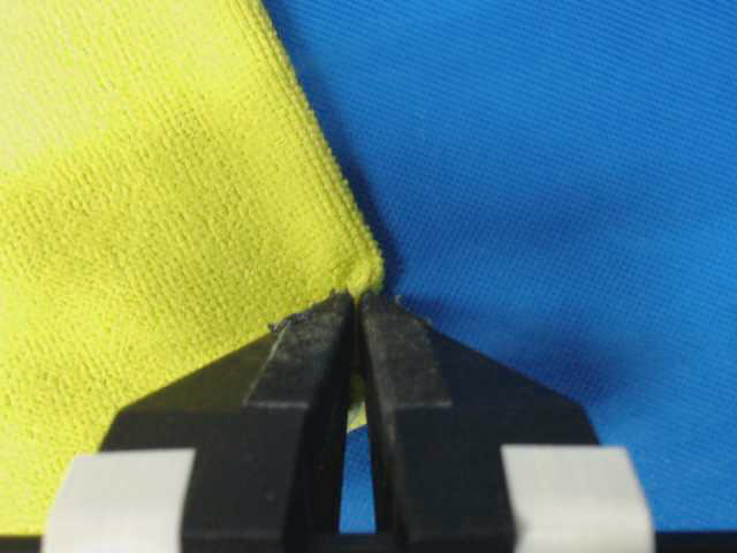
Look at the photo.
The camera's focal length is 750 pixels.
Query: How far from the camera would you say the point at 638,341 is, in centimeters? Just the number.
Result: 17.0
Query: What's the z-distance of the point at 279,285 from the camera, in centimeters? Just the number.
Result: 16.1
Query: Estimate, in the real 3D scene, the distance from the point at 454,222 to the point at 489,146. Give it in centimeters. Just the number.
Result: 1.9
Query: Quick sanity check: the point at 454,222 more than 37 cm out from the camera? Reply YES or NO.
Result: NO
